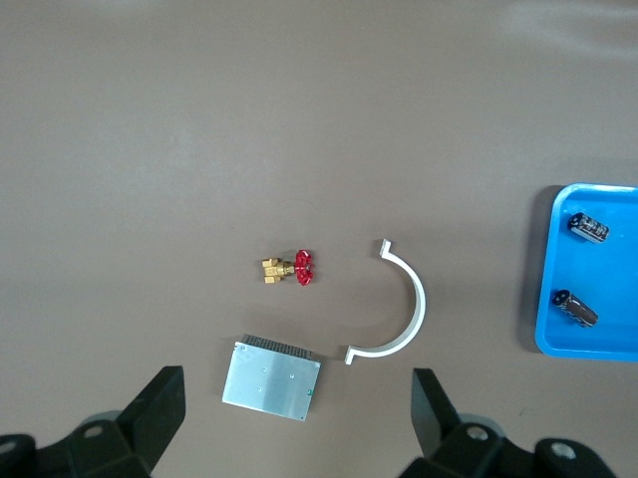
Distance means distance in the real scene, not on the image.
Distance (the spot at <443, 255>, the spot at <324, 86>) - 31 centimeters.
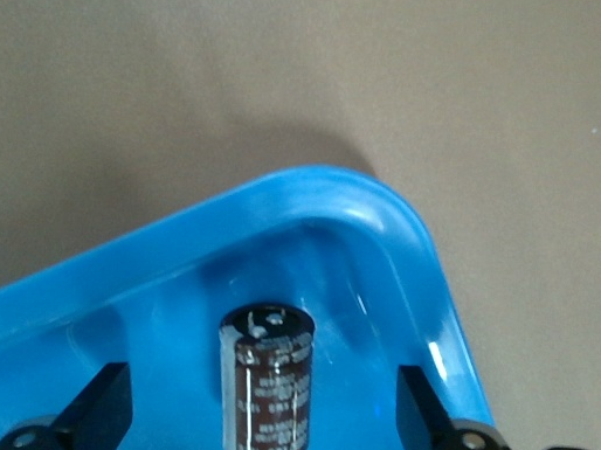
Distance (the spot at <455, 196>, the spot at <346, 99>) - 5 centimeters.
